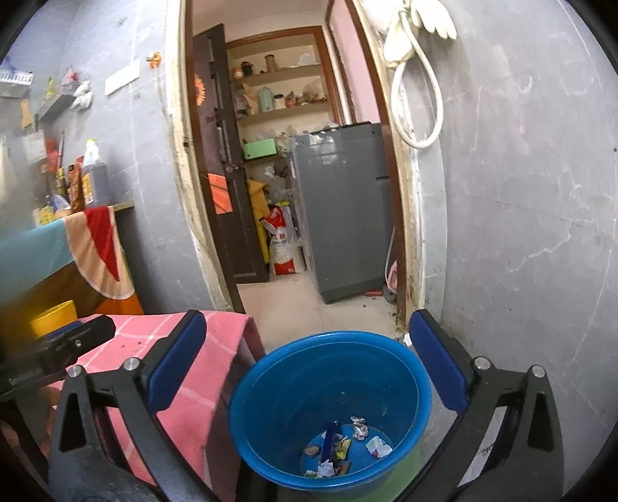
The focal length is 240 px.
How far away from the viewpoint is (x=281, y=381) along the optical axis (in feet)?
1.17

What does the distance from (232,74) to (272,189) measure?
1.15 meters

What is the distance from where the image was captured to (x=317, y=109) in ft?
5.91

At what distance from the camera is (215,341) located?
0.29m

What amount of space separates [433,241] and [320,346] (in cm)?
58.6

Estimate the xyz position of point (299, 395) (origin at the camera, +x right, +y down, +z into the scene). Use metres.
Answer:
(-0.010, 0.281, 0.382)

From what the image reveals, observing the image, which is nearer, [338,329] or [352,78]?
[338,329]

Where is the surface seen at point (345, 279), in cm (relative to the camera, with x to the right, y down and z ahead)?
(20.7, 17.4, 118.6)

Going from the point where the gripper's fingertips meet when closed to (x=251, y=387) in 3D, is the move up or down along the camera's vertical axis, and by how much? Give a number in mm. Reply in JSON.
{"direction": "down", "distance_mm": 176}

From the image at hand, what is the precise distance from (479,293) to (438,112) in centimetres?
54.7

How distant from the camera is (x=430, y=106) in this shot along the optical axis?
0.60m

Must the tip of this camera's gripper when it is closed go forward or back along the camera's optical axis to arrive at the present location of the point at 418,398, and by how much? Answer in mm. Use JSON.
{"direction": "forward", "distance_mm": 87}

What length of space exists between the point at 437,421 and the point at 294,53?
256.9 centimetres

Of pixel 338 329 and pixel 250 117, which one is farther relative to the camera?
pixel 250 117

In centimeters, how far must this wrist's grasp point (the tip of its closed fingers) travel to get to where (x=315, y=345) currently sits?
28.5

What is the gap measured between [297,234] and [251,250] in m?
0.34

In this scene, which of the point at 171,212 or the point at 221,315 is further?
the point at 171,212

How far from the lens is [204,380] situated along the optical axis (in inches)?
8.60

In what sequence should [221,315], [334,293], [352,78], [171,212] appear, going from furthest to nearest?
[352,78] > [334,293] > [171,212] > [221,315]

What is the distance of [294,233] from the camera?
1.68 metres

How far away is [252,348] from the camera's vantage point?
404 mm

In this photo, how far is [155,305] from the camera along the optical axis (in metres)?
0.77

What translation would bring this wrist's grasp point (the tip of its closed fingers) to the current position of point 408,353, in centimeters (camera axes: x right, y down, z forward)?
(14.6, 11.7, 15.8)

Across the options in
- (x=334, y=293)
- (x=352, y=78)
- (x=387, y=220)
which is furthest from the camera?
(x=352, y=78)

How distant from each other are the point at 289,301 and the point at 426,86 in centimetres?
123.6

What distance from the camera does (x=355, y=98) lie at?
4.737 feet

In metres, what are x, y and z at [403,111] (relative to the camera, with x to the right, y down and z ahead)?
(0.314, -0.427, 0.618)
